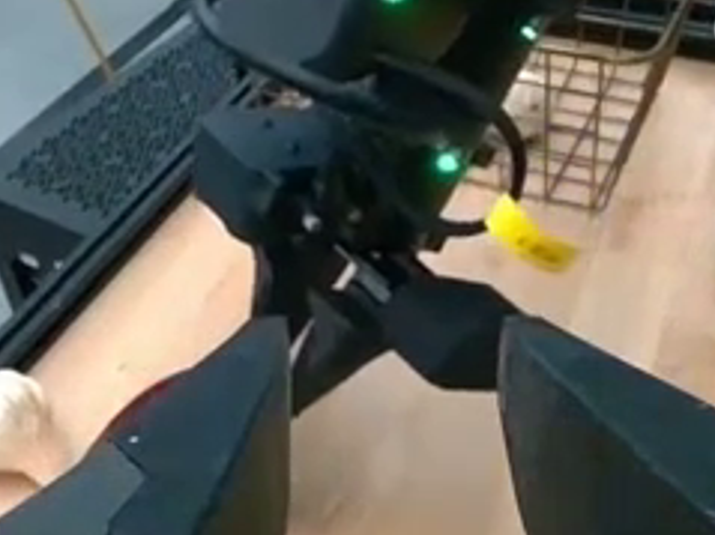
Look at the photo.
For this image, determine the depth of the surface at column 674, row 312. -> 0.530 m
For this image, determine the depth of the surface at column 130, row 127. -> 1.175 m
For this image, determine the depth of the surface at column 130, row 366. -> 0.515 m
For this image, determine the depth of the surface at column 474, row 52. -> 0.359 m
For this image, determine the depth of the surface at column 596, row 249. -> 0.569 m
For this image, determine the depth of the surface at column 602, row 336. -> 0.519 m
